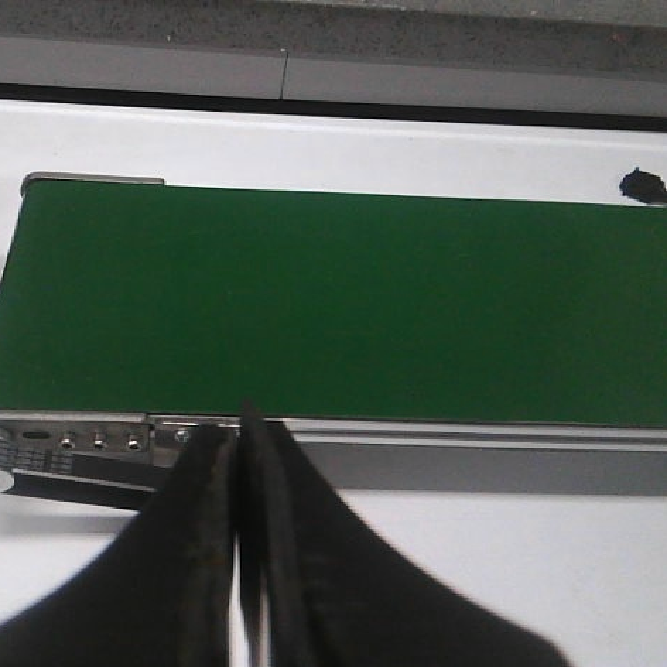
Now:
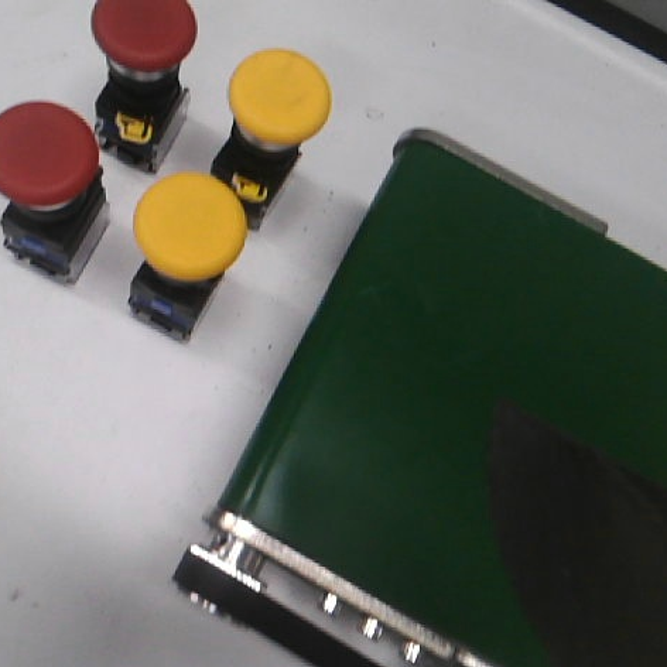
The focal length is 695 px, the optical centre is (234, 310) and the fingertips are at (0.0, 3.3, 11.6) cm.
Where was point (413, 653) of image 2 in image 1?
[133, 444]
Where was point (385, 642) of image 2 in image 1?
[111, 446]
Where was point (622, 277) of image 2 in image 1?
[179, 198]
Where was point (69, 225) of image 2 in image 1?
out of view
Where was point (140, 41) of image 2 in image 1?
out of view
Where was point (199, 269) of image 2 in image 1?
out of view
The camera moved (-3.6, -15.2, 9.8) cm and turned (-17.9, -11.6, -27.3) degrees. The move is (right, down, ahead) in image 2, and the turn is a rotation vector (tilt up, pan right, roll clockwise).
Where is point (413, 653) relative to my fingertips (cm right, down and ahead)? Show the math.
In image 1: (133, 444)
Lens distortion: small
Corrected for the turn = (133, 444) rotated by (17.9, 11.6, 27.3) degrees = (272, 205)
Shift in y = 205 - 653 = -448 px
Pixels from centre = 205 - 310 = -105 px
Depth = (focal length · move down - pixels from centre · move ahead) / shift = (695 · (-15.2) - (-105) · 9.8) / (-448) = (-10564 - (-1029)) / (-448) = -9535 / (-448) = 21.3 cm
Right of the camera ≈ 5.4 cm
Down from the camera ≈ 10.4 cm
From the fingertips = (right, down, depth) - fingertips = (5.4, 10.4, 21.3) - (0.0, 3.3, 11.6) = (5.4, 7.1, 9.7) cm
If I closed now, would that point be between the fingertips? no
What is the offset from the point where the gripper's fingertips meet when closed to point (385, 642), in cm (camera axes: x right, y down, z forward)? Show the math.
In image 1: (111, 446)
Lens distortion: small
Corrected for the turn = (111, 446) rotated by (17.9, 11.6, 27.3) degrees = (252, 196)
Shift in y = 196 - 642 = -446 px
Pixels from centre = 196 - 310 = -114 px
Depth = (focal length · move down - pixels from centre · move ahead) / shift = (695 · (-15.2) - (-114) · 9.8) / (-446) = (-10564 - (-1117.2)) / (-446) = -9446.8 / (-446) = 21.2 cm
Right of the camera = (x - centre x) · depth / focal length = (385 - 234) · 21.2 / 695 = 4.6 cm
Down from the camera = (y - centre y) · depth / focal length = (642 - 310) · 21.2 / 695 = 10.1 cm
From the fingertips = (right, down, depth) - fingertips = (4.6, 10.1, 21.2) - (0.0, 3.3, 11.6) = (4.6, 6.8, 9.6) cm
If I closed now, would that point be between the fingertips? no
